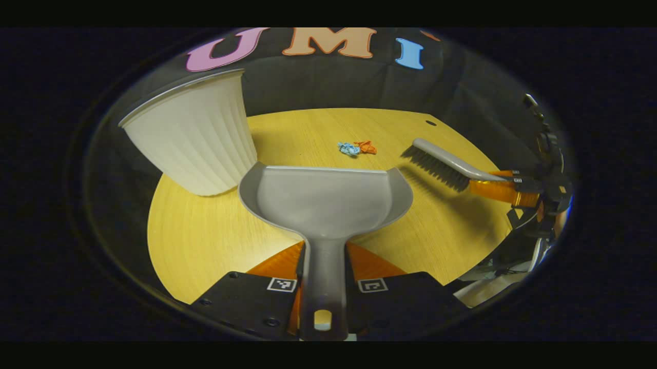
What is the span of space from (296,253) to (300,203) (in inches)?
3.90

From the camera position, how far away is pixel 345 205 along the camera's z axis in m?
0.20

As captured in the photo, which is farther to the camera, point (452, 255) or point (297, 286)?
point (452, 255)

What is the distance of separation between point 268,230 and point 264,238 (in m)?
0.02

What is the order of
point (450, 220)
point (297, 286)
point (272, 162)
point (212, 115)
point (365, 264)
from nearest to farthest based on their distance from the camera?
point (297, 286), point (365, 264), point (212, 115), point (450, 220), point (272, 162)

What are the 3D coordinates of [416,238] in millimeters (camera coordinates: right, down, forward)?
(152, 100, 241)

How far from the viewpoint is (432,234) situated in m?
0.24

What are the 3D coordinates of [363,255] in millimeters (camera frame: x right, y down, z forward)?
(26, 57, 108)

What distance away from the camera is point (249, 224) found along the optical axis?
25.2 centimetres

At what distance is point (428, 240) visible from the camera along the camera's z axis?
0.24 metres

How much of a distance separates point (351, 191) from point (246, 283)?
174mm

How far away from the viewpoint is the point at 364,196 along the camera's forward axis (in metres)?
0.21

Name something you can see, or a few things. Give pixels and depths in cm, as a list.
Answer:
- dustpan (326,202): 20.4 cm

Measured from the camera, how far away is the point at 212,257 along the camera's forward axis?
19.9 cm

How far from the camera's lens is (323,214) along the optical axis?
19.3 centimetres

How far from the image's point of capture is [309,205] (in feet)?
0.66

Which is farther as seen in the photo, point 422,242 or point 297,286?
point 422,242

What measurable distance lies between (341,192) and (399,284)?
157 millimetres
